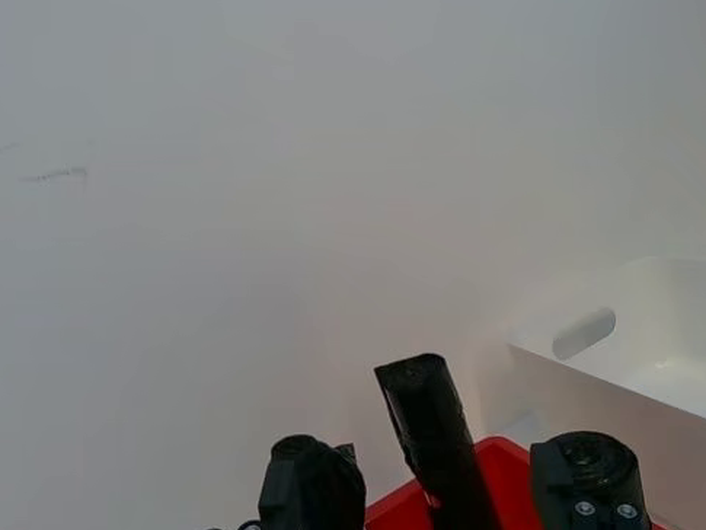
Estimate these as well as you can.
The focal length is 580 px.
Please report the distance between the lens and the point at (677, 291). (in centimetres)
Maybe 52.8 centimetres.
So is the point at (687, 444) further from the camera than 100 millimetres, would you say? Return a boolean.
true
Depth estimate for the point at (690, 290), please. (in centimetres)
51.3 centimetres.
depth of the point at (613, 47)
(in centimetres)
Somewhere near 56.4 centimetres.
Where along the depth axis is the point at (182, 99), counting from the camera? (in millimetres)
The point at (182, 99) sits about 419 millimetres away.
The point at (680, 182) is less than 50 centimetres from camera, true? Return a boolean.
false
